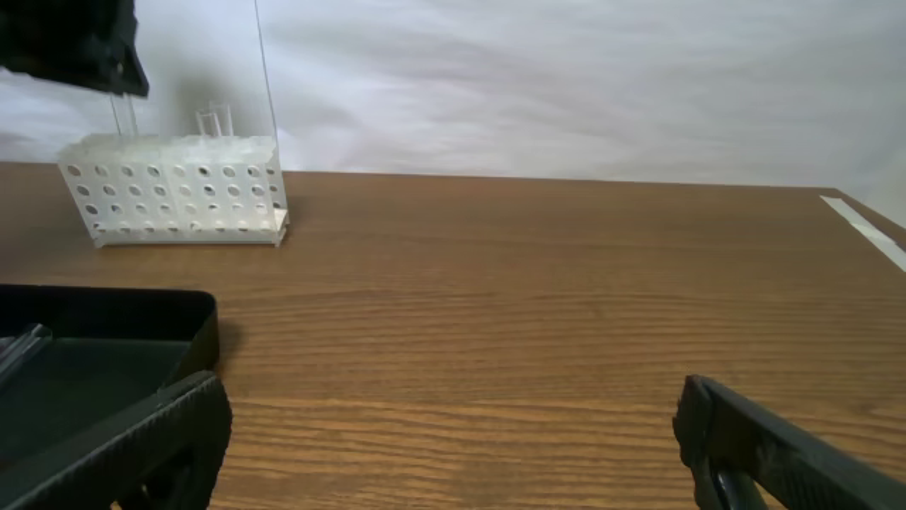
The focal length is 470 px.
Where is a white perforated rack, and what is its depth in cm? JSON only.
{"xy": [190, 189], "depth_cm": 42.9}
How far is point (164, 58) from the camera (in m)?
0.548
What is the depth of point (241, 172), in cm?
42.3
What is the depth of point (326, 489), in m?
0.252
